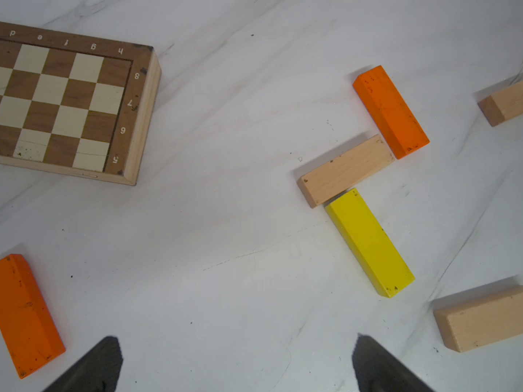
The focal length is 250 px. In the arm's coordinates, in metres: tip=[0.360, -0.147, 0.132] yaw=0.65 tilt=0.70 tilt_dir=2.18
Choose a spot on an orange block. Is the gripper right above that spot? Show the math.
Orange block: pixel (20, 314)
Spot straight below the gripper: (235, 307)
Error right in the picture ≈ -0.171 m
Error up in the picture ≈ -0.002 m
Picture right, in the arm's axes = (cos(yaw), sin(yaw)) = (cos(0.65), sin(0.65)) = (0.796, 0.605)
Picture up, in the arm's axes = (-sin(yaw), cos(yaw)) = (-0.605, 0.796)
Move = error right · picture right + error up · picture up = -0.171 · (0.796, 0.605) + (-0.002) · (-0.605, 0.796) = (-0.135, -0.105) m
Goal = tip + move = (0.360, -0.147) + (-0.135, -0.105) = (0.225, -0.252) m
Distance to move = √((-0.135)² + (-0.105)²) = 0.171 m
Lined up (within 0.02 m)? 0.171 ≥ 0.02, so no
